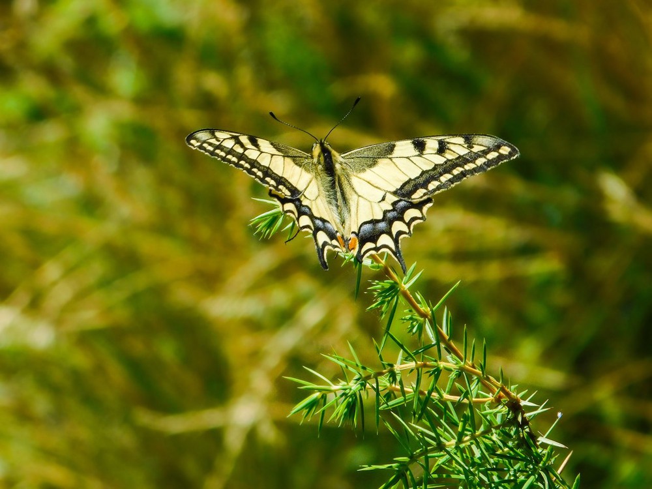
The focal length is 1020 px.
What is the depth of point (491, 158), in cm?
20.9
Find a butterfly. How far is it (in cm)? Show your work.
Location: (358, 181)
Opposite edges: (186, 142), (517, 155)
Span in the image = √((517 - 186)² + (155 - 142)²) = 331 px
Actual span ≈ 7.2 cm
Distance = focal length × actual span / span in the image = 1020 × 7.2 / 331 = 22.2 cm
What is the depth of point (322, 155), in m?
0.24
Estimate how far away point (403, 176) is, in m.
0.23
